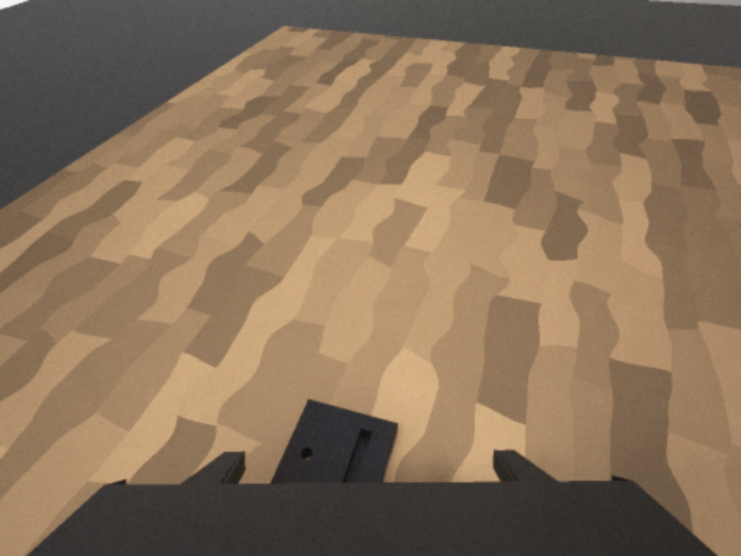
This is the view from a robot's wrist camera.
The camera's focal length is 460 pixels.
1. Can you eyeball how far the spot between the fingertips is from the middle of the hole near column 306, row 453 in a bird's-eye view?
6 centimetres
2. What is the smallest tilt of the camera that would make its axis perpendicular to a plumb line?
45°
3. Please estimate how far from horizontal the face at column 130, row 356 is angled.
0°
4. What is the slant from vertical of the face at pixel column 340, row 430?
90°
